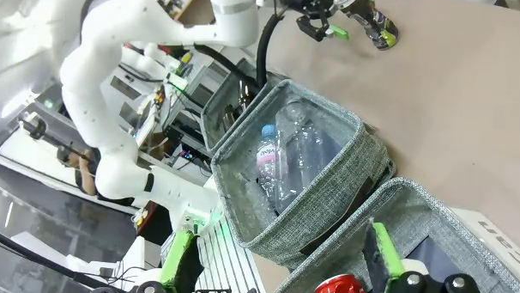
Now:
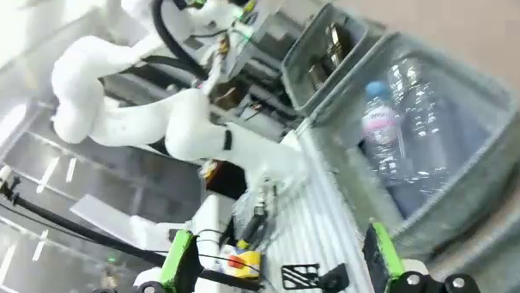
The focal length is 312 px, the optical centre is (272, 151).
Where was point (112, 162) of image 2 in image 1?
[50, 209]
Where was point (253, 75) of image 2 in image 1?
[186, 125]
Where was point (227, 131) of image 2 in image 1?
[150, 174]
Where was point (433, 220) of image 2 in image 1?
[294, 226]
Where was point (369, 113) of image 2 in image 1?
[261, 150]
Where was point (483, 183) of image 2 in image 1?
[334, 193]
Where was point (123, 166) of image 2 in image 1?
[60, 213]
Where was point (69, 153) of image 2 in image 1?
[8, 195]
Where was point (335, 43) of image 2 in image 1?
[246, 94]
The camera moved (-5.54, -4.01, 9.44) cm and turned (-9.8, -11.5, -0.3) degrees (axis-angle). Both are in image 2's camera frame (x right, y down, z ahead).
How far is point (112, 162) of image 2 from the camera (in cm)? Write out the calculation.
In image 1: (50, 209)
Lens distortion: too large to triangulate
Estimated depth ≈ 350.1 cm
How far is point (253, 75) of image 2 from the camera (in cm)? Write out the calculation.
In image 1: (186, 125)
Lens distortion: small
With the camera's turn undone = (186, 125) rotated by (9.8, 11.5, 0.3) degrees = (250, 71)
Parallax in y = 71 - 75 = -4 px, too small to triangulate
Estimated depth ≈ 256.3 cm
